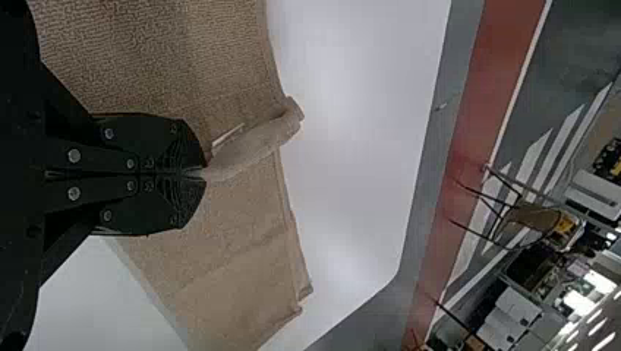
(1) Do you have the towel in sight? True or false?
Solution: true
